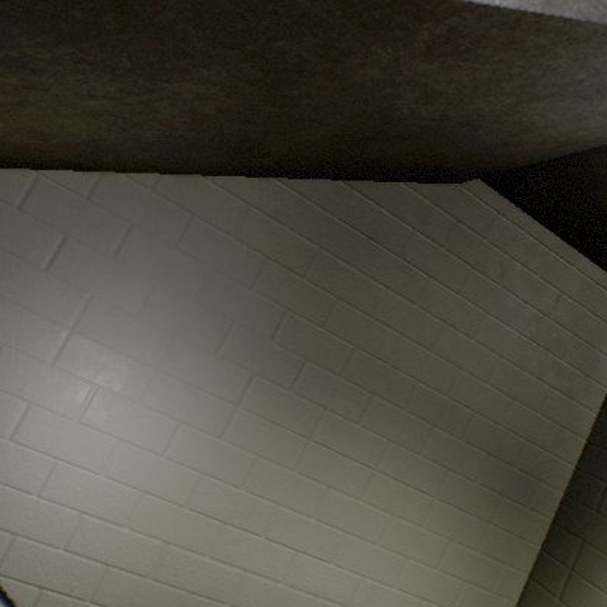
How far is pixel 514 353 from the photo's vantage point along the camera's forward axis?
8.92 ft

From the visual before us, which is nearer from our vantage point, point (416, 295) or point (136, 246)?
point (136, 246)

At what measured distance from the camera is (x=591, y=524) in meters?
2.69

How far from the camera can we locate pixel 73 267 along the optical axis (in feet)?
6.37

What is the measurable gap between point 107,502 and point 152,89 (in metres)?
1.73

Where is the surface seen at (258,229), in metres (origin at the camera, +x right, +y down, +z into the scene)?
(-0.21, -0.34, 2.19)

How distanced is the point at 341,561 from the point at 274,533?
15.5 inches

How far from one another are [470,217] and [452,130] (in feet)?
3.80

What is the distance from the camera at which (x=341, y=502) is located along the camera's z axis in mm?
2424

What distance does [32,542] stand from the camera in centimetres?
196

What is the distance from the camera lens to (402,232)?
8.01 ft

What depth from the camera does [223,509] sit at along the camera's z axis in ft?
7.30

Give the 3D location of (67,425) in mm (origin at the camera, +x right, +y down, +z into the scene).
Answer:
(-985, 503, 1977)

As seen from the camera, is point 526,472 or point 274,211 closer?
point 274,211

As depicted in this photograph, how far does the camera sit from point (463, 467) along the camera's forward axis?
2.66 metres

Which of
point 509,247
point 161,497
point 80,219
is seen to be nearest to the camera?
point 80,219

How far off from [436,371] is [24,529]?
79.0 inches

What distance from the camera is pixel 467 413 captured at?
2.64 metres

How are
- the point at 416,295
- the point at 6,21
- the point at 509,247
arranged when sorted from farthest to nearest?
the point at 509,247, the point at 416,295, the point at 6,21

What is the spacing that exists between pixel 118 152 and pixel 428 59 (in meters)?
1.13

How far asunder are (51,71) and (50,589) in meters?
2.04

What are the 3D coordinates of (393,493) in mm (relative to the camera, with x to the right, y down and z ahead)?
(456, 967, 2521)

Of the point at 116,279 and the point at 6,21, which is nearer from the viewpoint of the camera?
the point at 6,21
